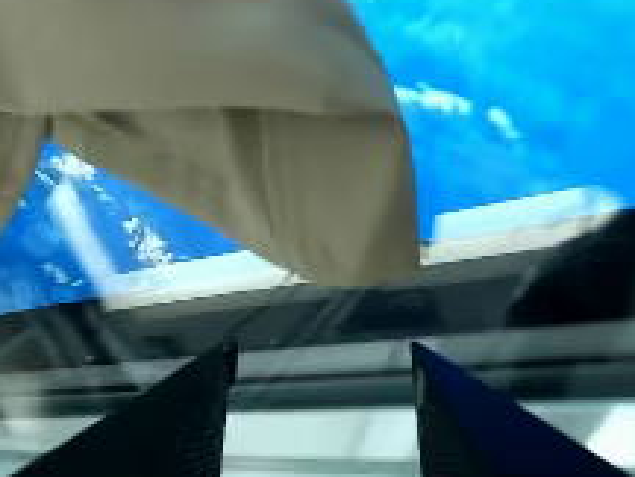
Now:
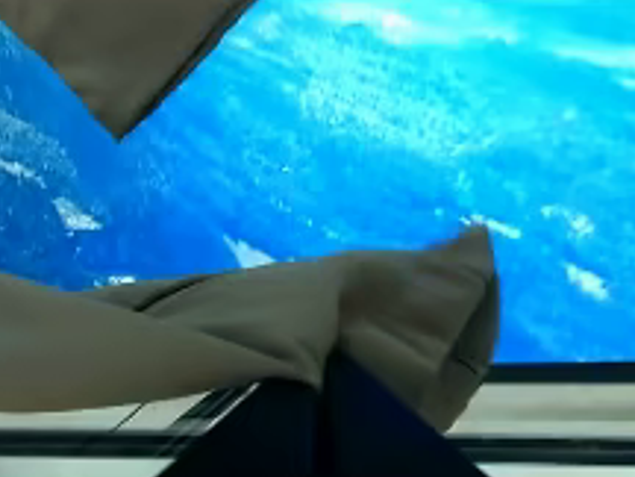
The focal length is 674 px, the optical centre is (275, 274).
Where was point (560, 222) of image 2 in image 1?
out of view
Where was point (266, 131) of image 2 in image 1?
out of view
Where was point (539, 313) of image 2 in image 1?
out of view
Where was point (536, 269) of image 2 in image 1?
out of view
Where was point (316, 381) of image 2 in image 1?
on the gripper
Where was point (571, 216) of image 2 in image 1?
out of view
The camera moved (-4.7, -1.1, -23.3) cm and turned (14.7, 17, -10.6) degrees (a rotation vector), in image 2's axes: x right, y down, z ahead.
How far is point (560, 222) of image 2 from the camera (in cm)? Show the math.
In image 1: out of view, so can't triangulate
Depth ≈ 41.2 cm
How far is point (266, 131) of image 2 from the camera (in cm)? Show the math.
In image 1: out of view, so can't triangulate
Depth ≈ 44.2 cm
